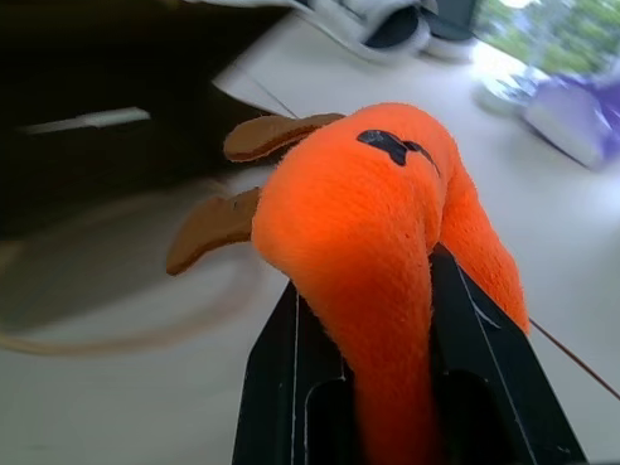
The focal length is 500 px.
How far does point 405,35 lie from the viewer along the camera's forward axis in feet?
1.874

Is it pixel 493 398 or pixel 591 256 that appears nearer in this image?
pixel 493 398

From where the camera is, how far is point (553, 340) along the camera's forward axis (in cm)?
28.3

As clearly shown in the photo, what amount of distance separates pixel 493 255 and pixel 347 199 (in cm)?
5.8

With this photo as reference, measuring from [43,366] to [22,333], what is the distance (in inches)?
0.90

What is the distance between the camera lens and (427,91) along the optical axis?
1.779ft

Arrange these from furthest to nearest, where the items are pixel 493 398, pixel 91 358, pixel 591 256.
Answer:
pixel 591 256 → pixel 91 358 → pixel 493 398

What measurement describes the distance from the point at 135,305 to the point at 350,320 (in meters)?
0.220

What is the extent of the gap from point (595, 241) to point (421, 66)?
0.316 metres

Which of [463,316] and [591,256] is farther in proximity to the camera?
[591,256]

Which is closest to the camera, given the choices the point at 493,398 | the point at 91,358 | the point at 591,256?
the point at 493,398

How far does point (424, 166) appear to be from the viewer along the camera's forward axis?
0.254ft

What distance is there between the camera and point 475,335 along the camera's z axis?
2.52 inches

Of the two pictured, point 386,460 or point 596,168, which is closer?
point 386,460

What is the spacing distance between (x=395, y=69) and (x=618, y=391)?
41.9 centimetres

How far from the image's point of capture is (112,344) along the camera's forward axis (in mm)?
239

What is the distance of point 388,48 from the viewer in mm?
555

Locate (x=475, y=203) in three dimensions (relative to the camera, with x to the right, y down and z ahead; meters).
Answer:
(0.040, -0.007, 0.120)

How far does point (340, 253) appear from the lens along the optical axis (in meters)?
0.061

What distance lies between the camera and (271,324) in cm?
7.2

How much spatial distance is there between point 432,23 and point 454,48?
0.172ft

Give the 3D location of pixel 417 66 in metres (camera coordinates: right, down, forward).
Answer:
(0.130, -0.201, 0.592)

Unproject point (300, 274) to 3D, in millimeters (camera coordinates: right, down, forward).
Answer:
(-1, 5, 63)
